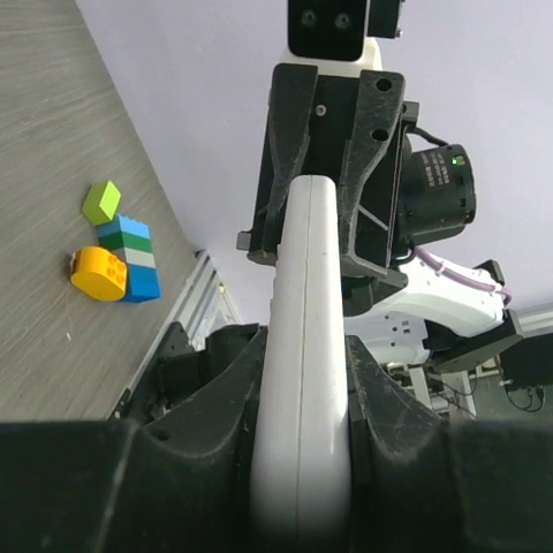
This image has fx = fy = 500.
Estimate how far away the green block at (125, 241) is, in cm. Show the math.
Real span ≈ 6.2 cm
Opposite edges: (98, 241), (150, 242)
Span in the image = √((150 − 98)² + (242 − 241)²) = 52 px
Distance = focal length × real span ÷ span in the image = 500 × 6.2 ÷ 52 = 59.6 cm
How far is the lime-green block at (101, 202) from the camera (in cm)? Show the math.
Real span ≈ 5.6 cm
Opposite edges: (92, 224), (111, 182)
Span in the image = √((111 − 92)² + (224 − 182)²) = 46 px
Distance = focal length × real span ÷ span in the image = 500 × 5.6 ÷ 46 = 60.9 cm
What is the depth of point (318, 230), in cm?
14.0
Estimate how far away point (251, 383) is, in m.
0.101
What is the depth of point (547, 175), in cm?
79.7
